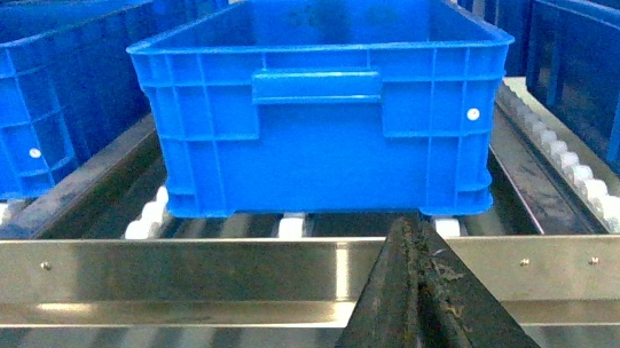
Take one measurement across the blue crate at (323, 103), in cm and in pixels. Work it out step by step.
Physical size ≈ 28.8 cm
Edges: (152, 105), (493, 102)
Apparent size = sqrt((493 - 152)^2 + (105 - 102)^2) = 341 px
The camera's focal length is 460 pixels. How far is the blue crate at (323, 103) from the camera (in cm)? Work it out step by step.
Depth = focal length * physical size / apparent size = 460 * 28.8 / 341 = 38.9 cm
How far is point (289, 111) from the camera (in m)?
0.39
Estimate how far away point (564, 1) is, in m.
0.59
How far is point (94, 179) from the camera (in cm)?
48.5
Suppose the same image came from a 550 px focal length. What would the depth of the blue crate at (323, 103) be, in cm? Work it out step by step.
Depth = focal length * physical size / apparent size = 550 * 28.8 / 341 = 46.5 cm
